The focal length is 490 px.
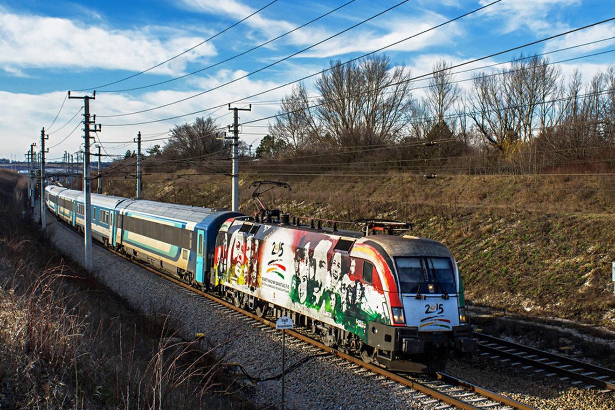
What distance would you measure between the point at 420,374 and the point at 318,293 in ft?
9.85

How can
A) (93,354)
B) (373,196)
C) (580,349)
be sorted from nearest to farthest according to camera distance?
(93,354), (580,349), (373,196)

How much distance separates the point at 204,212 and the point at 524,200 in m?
15.1

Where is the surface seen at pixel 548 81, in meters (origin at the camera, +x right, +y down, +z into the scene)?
(16.57, -8.49, 33.46)

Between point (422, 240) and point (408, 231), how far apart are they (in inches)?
544

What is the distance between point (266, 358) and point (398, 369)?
3519mm

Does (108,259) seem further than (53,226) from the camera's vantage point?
No

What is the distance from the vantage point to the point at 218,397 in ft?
29.4

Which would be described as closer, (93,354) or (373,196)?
(93,354)

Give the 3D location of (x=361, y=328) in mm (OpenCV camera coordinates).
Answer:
(1163, 2651, 10474)

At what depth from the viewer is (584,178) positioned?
23.0 meters

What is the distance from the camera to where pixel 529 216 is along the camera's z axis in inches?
830

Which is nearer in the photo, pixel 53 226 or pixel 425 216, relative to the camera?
pixel 425 216

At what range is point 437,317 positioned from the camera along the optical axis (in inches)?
391

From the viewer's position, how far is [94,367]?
6.71 meters

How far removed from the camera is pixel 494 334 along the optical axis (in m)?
13.9

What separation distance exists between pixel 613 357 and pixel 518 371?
2.65 metres

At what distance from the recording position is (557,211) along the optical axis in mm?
20648

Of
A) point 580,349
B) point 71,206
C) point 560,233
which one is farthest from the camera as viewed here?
point 71,206

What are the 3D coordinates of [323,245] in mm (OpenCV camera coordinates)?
(402, 994, 12015)

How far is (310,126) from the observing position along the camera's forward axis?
48.4 m

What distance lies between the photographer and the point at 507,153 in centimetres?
3094

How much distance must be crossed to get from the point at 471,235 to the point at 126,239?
18.0 meters
